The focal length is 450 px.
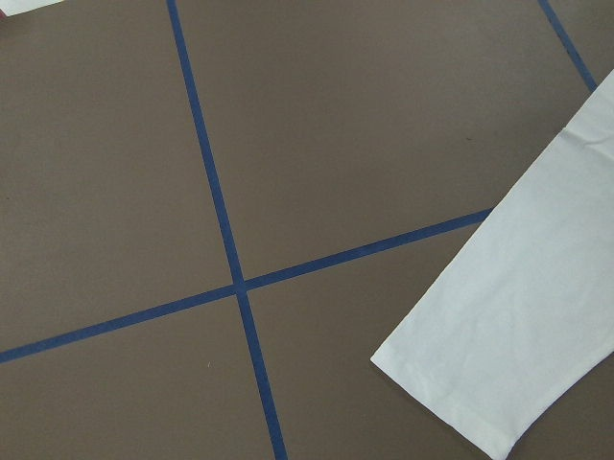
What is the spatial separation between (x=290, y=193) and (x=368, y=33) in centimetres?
20.7

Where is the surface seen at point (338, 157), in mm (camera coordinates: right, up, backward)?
(31, 76, -451)

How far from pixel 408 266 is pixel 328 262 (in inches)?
2.90

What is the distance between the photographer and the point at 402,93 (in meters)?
0.468

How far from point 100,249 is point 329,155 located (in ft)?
0.802

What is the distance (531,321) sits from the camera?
1.284ft

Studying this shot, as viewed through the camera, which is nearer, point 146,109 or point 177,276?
point 177,276

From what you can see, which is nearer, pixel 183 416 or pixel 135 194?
pixel 183 416

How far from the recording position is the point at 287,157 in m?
0.454

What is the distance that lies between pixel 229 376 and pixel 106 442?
0.386ft

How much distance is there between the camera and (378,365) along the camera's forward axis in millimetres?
388

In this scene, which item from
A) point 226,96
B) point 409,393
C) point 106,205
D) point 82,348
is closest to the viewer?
point 409,393

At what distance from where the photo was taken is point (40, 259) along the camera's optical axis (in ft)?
1.433

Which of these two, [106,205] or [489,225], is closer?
[489,225]

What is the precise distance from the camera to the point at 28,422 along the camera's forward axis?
1.285 ft

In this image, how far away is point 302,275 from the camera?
1.367ft

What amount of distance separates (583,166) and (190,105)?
0.403m

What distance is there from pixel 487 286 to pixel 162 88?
391mm

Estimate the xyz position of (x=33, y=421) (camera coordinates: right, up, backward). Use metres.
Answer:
(-0.242, -0.167, -0.392)

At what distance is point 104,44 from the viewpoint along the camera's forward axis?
51.0 centimetres

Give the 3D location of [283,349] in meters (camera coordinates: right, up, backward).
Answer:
(-0.021, -0.104, -0.398)

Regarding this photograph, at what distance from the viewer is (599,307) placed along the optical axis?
39.1cm

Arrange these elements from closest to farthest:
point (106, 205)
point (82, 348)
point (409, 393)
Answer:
point (409, 393)
point (82, 348)
point (106, 205)
